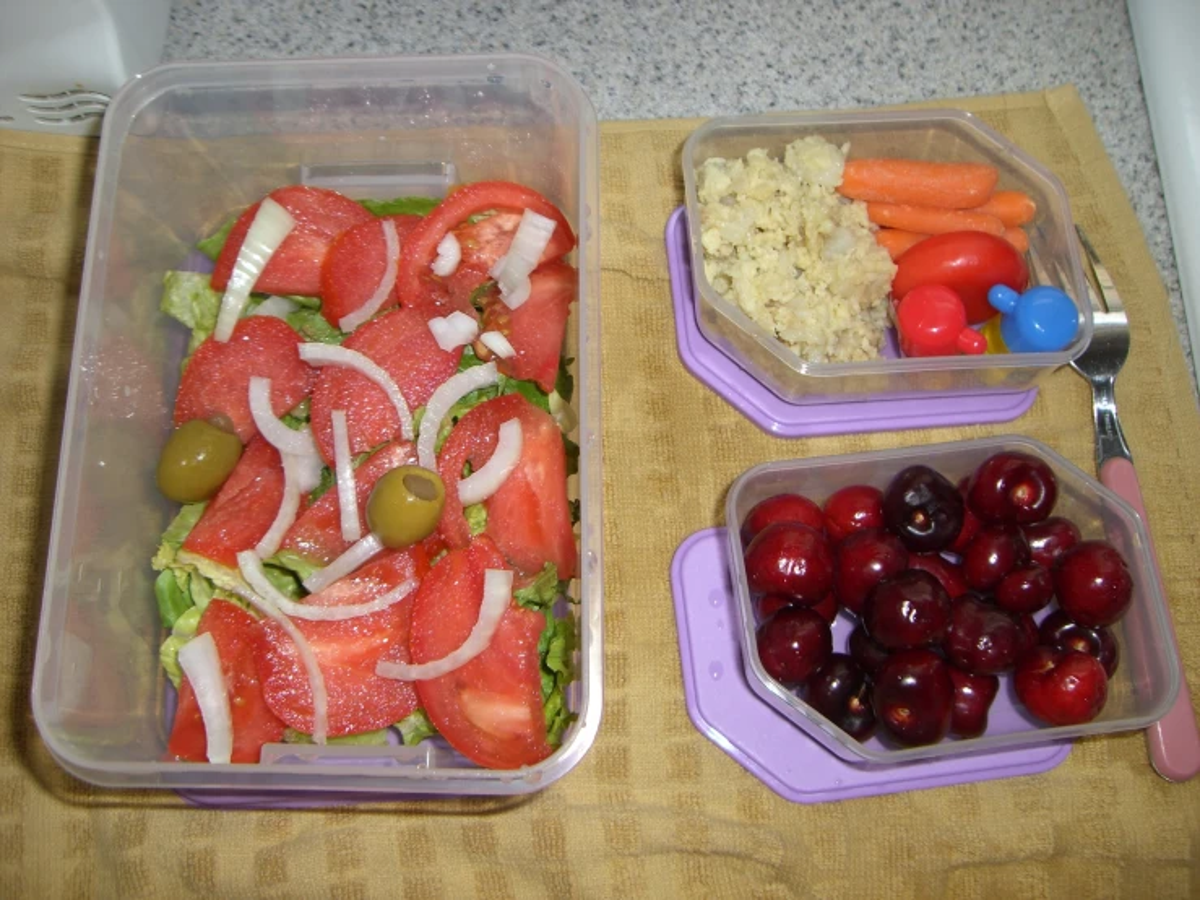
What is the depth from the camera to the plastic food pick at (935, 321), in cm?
36.7
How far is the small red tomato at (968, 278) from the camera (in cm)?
37.3
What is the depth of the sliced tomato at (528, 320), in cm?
35.3
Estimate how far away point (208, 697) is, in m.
0.320
